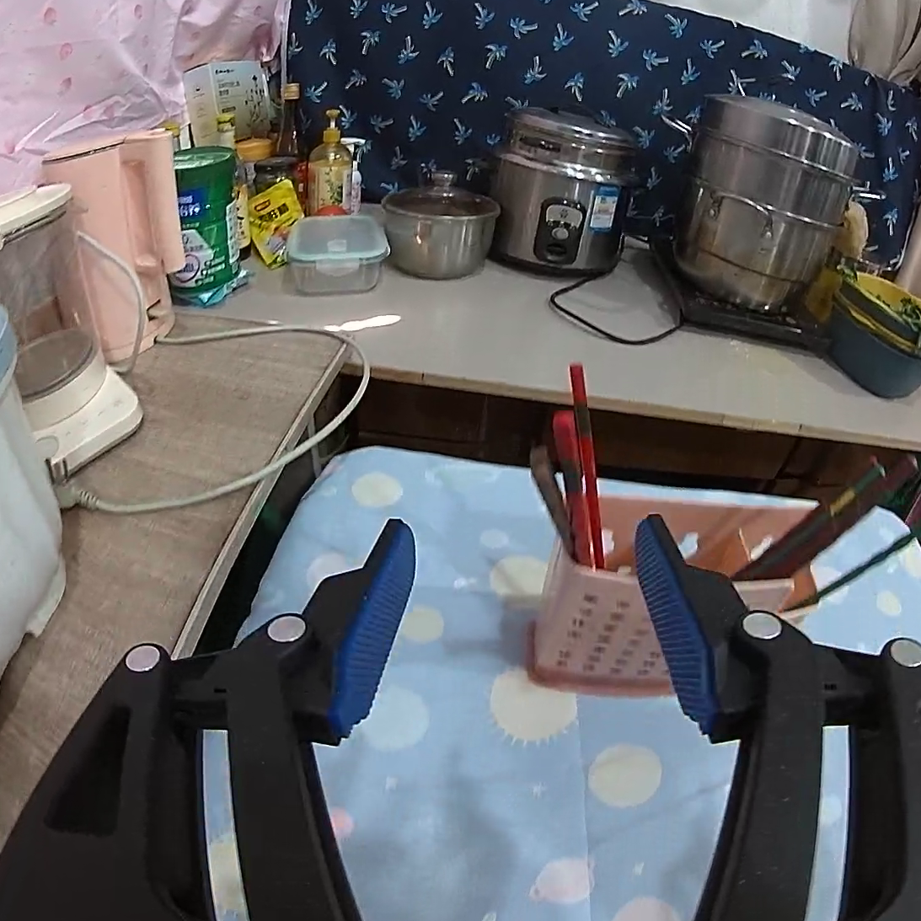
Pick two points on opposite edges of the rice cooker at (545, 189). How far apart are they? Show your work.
True size ≈ 22.2 cm
Edges: (493, 180), (628, 204)
Size in pixels = √((628 − 493)² + (204 − 180)²) = 137 px
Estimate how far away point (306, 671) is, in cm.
6.8
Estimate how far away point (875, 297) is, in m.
0.668
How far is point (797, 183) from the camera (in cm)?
63.0
